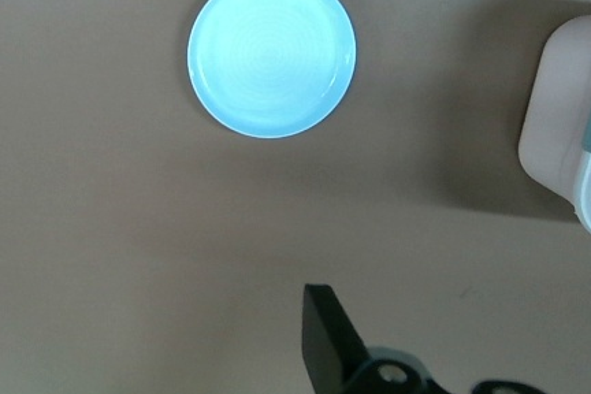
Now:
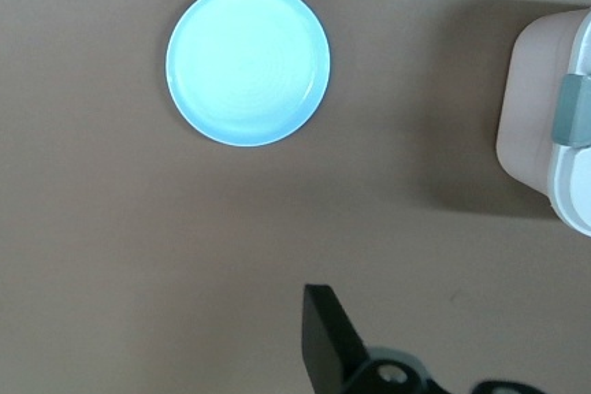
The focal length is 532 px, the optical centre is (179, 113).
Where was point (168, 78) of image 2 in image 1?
[190, 66]
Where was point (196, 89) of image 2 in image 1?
[217, 78]
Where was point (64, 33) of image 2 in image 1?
[85, 15]
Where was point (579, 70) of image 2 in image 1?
out of view
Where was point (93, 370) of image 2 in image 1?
[102, 351]
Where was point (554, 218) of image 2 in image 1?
[575, 222]
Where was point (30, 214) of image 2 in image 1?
[44, 196]
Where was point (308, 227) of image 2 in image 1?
[323, 220]
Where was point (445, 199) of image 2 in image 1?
[463, 197]
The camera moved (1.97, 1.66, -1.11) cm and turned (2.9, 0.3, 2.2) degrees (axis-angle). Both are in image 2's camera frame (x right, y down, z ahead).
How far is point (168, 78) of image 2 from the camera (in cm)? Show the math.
Match in image 1: (190, 66)
Lens distortion: small
Without the rotation = (190, 66) rotated by (-2.9, -0.3, -2.2) degrees = (186, 93)
Disparity in x = 186 − 168 = 18 px
Pixels from centre = 186 − 179 = 7 px
Depth = (focal length × move right − pixels from centre × move ahead) ÷ disparity = (532 × 1.97 − 7 × (-1.11)) ÷ 18 = (1048.04 − (-7.77)) ÷ 18 = 1055.81 ÷ 18 = 58.7 cm
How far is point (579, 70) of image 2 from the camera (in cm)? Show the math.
Match in image 1: out of view, so can't triangulate
Depth ≈ 47.3 cm
